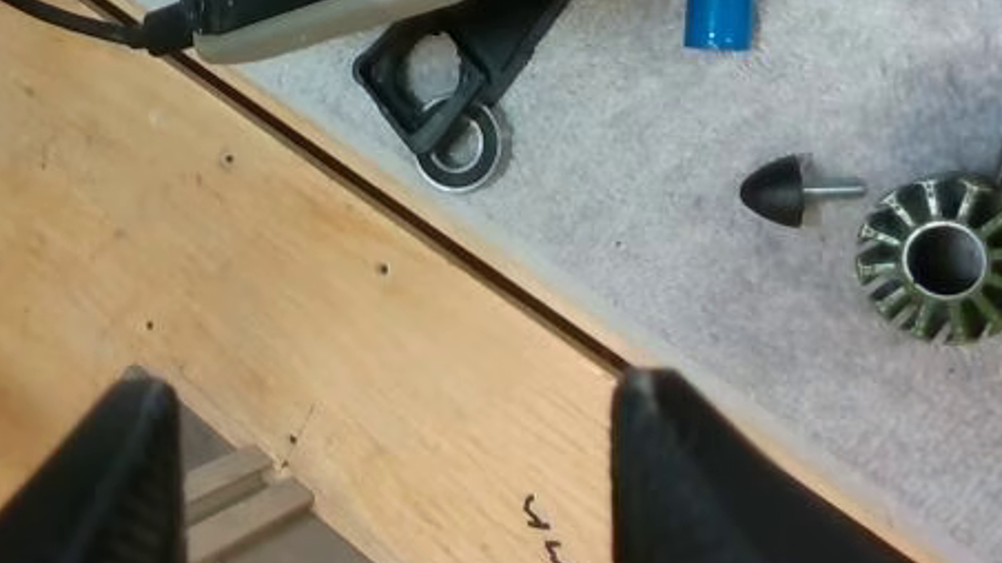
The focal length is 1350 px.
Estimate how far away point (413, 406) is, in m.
0.43
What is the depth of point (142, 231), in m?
0.49
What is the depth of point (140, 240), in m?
0.49
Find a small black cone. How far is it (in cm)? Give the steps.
Pixel: (774, 191)
Opposite edges: (741, 191), (803, 191)
Size in pixels = 803 - 741 = 62 px
Actual size ≈ 1.6 cm
Depth = focal length * actual size / size in pixels = 1350 * 1.6 / 62 = 34.8 cm
